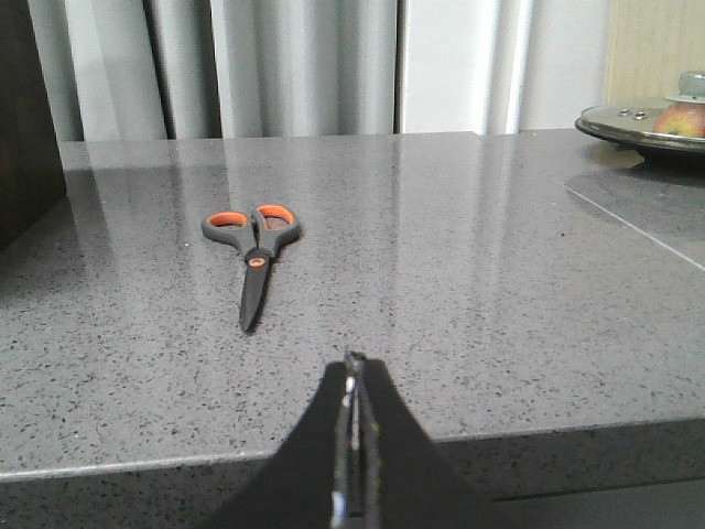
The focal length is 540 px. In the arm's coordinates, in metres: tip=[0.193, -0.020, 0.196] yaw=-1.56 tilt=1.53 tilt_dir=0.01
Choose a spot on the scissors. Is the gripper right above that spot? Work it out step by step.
Scissors: at (272, 225)
Where the gripper would land: below the picture
Gap right in the picture ~ -0.073 m
Gap up in the picture ~ 0.347 m
Picture right, in the arm's axes = (cos(yaw), sin(yaw)) = (cos(-1.56), sin(-1.56)) = (0.011, -1.000)
Picture up, in the arm's axes = (-sin(yaw), cos(yaw)) = (1.000, 0.011)
Move = gap right * picture right + gap up * picture up = -0.073 * (0.011, -1.000) + 0.347 * (1.000, 0.011) = (0.346, 0.077) m
New position = tip + move = (0.193, -0.020) + (0.346, 0.077) = (0.539, 0.057) m
Length of the move = sqrt(0.346**2 + 0.077**2) = 0.354 m
Lined up (within 0.02 m)? 0.354 >= 0.02, so no
